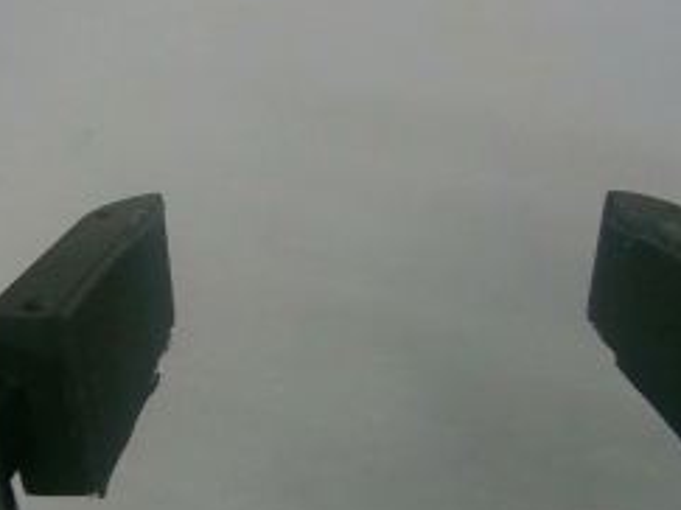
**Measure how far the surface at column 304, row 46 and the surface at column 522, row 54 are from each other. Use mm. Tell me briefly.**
The distance is about 67 millimetres.

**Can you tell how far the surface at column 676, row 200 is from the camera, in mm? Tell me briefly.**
Maybe 156 millimetres.

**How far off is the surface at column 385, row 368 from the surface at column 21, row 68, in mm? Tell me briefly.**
About 150 millimetres.

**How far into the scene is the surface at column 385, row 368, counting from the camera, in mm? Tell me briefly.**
138 millimetres.

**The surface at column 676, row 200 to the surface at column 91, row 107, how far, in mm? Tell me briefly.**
Close to 166 millimetres.

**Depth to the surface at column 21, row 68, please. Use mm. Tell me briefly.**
191 millimetres from the camera.

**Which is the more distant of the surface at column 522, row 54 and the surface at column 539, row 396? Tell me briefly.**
The surface at column 522, row 54 is further away.

